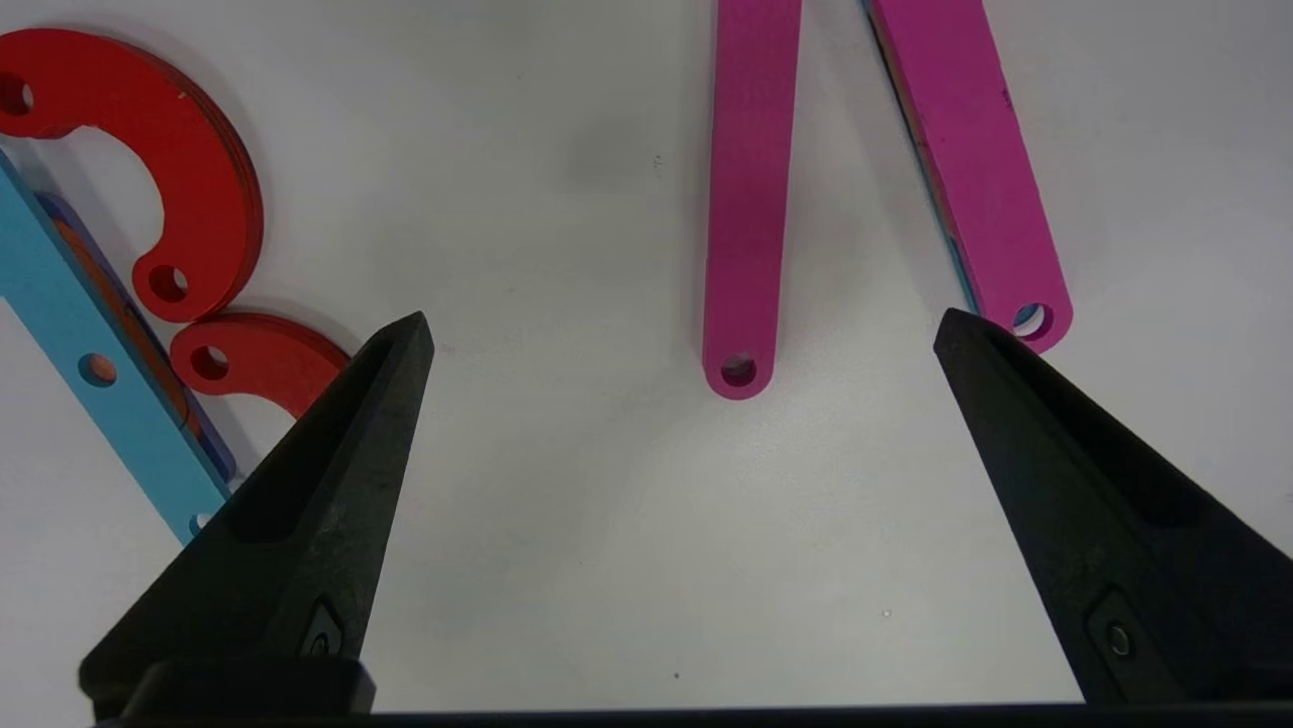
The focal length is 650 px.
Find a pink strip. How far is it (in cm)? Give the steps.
Position in the image: (756, 62)
Opposite edges: (710, 197), (785, 200)
Span in the image = √((785 - 710)² + (200 - 197)²) = 75 px
Real span ≈ 1.8 cm
Distance = focal length · real span / span in the image = 650 · 1.8 / 75 = 15.6 cm
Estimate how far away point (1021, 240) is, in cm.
15.4
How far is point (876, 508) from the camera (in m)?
0.189
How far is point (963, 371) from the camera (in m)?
0.112
